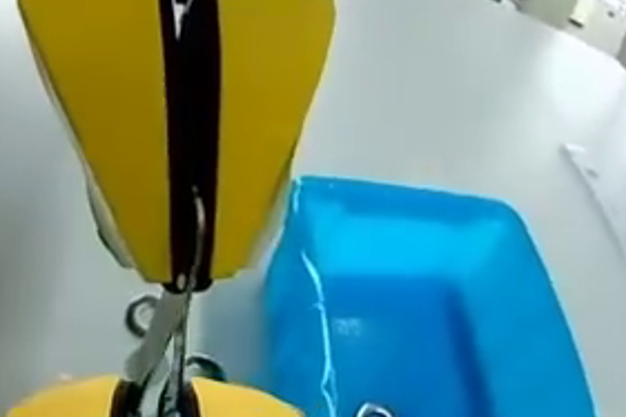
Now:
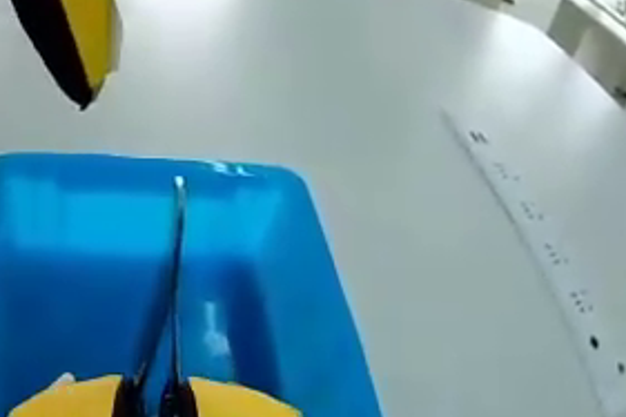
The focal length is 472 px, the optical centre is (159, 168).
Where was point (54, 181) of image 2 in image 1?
[334, 206]
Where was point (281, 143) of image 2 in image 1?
[453, 171]
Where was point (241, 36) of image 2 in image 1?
[394, 59]
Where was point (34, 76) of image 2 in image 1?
hidden
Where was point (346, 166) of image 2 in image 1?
[503, 196]
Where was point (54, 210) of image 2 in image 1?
[322, 233]
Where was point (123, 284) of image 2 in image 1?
[362, 303]
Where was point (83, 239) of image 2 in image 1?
[333, 260]
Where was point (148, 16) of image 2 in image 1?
hidden
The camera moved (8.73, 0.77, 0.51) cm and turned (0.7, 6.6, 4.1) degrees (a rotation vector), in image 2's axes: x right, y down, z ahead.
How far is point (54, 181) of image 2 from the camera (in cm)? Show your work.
Same point in image 1: (334, 206)
Lens distortion: too large to triangulate
Depth ≈ 17.3 cm
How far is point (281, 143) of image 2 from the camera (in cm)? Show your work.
Same point in image 1: (453, 171)
Lens distortion: too large to triangulate
Depth ≈ 28.7 cm
